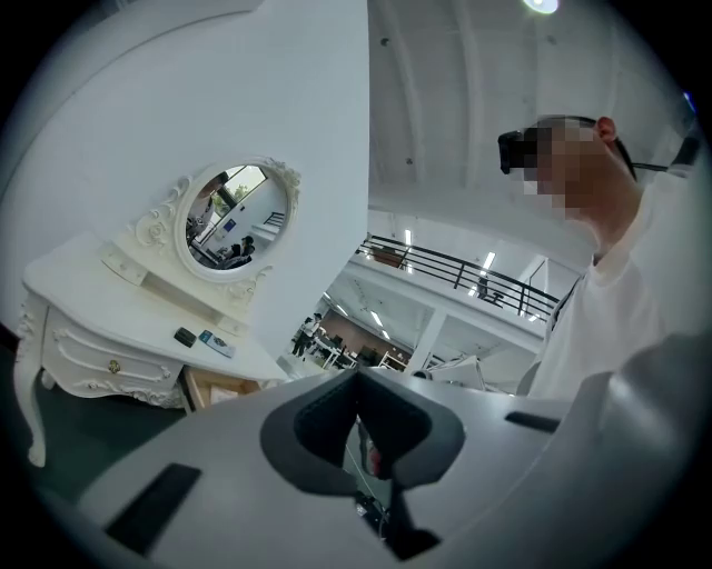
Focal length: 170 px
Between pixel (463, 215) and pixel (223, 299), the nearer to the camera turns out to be pixel (223, 299).
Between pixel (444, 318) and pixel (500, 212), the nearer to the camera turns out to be pixel (444, 318).
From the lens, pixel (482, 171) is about 2.95 m away.
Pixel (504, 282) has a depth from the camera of 2.93 m.
